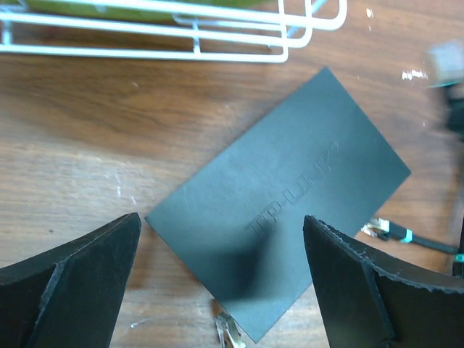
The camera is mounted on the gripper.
1. how far is the hand from the box near <290, 203> at the finger tips
(Unit: centimeters) Use a full sentence.
The box near <290, 203> is located 5.3 cm from the end effector's fingertips.
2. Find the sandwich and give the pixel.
I don't see any sandwich in this image.
